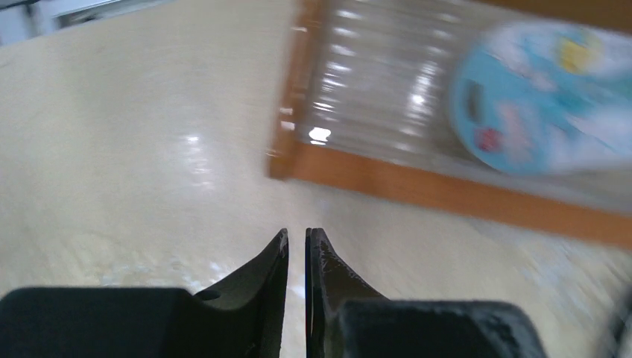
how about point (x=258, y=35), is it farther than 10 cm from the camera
yes
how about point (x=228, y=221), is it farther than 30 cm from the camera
no
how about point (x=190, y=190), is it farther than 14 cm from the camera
yes
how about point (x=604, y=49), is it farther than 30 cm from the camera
no
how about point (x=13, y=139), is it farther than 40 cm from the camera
no
